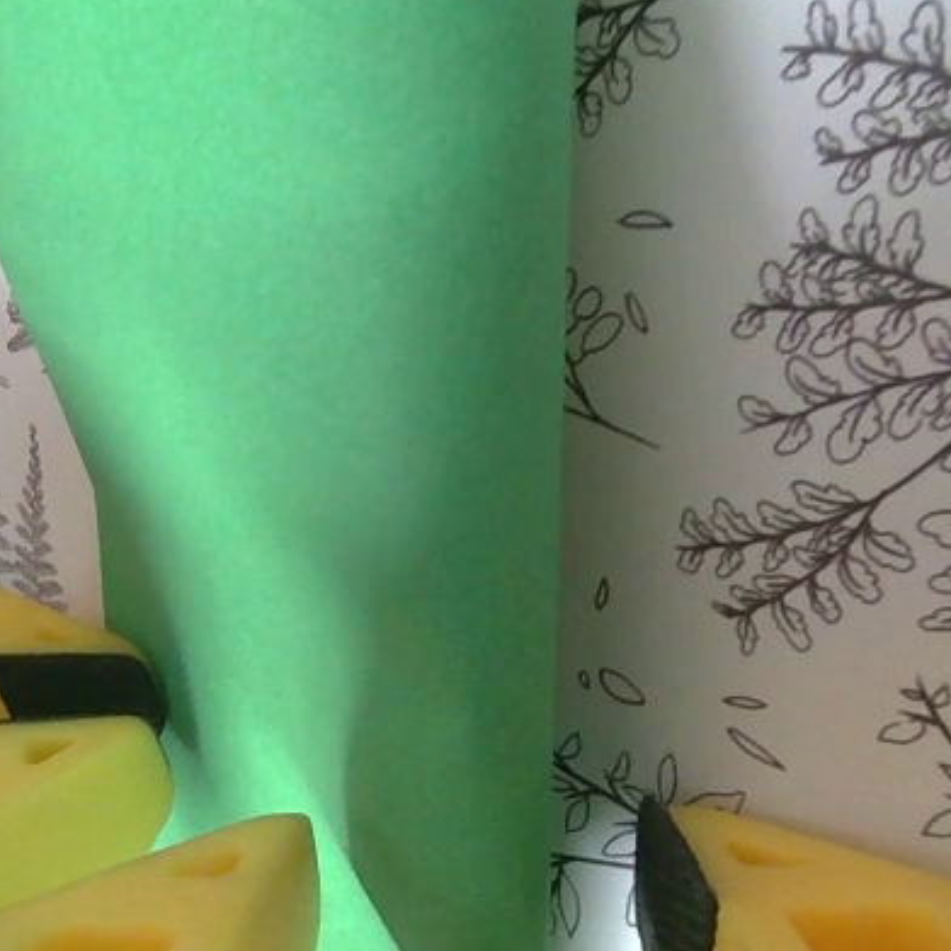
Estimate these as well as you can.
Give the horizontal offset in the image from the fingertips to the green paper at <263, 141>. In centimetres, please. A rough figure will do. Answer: Left 2 cm
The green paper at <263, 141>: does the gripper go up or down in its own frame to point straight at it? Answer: Up
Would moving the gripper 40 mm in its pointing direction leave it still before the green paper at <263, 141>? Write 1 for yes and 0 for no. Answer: 0
